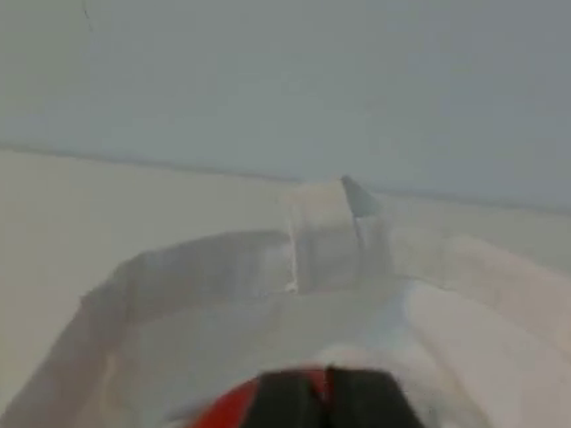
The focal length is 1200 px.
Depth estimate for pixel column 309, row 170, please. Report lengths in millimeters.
649

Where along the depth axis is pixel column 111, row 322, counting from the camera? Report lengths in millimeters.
413

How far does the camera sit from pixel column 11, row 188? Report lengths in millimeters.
667

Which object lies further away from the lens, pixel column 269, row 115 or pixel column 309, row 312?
pixel column 269, row 115

